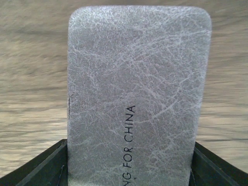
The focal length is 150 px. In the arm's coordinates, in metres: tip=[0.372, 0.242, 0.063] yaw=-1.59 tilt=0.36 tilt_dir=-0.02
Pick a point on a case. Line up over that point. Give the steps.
Case: pixel (139, 89)
Where the gripper would land: (125, 147)
Error right in the picture ≈ 0.006 m
Error up in the picture ≈ 0.037 m
Picture right, in the arm's axes = (cos(yaw), sin(yaw)) = (cos(-1.59), sin(-1.59)) = (-0.019, -1.000)
Picture up, in the arm's axes = (-sin(yaw), cos(yaw)) = (1.000, -0.019)
Move = error right * picture right + error up * picture up = 0.006 * (-0.019, -1.000) + 0.037 * (1.000, -0.019) = (0.037, -0.007) m
New position = tip + move = (0.372, 0.242) + (0.037, -0.007) = (0.409, 0.235) m
Length of the move = sqrt(0.037^2 + (-0.007)^2) = 0.038 m
Lined up to begin with (within 0.02 m)? 0.038 >= 0.02, so no
